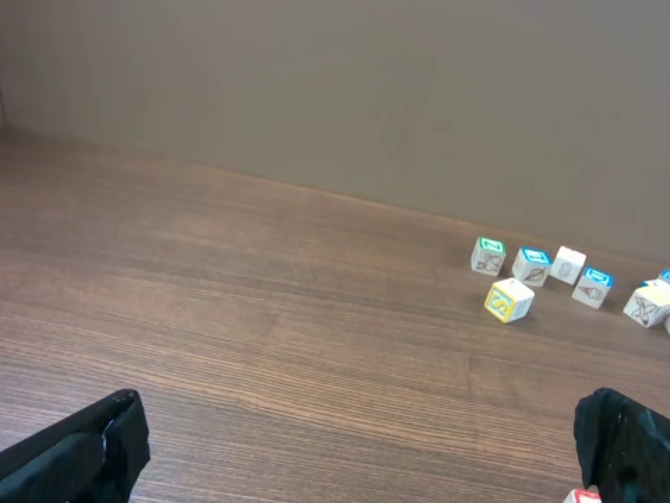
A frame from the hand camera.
Compared with pixel (235, 435), is pixel (561, 309) farther from the camera? Yes
What's the depth of pixel (649, 150) in this frame? I need it in millimeters. 534 mm
How far back from the lens is pixel (448, 59)? I need it in millimeters. 525 mm
Can you tell how much farther the camera is from pixel (330, 52) than from pixel (445, 439)? I need it in millimeters. 244 mm
42 mm — is pixel (56, 435) closer than that to the camera? No
Estimate the distance that separates pixel (448, 59) and pixel (56, 435). I need it in millimeters. 548 mm
How much is the distance from pixel (649, 150) to pixel (445, 439)? I need it in millimeters. 471 mm
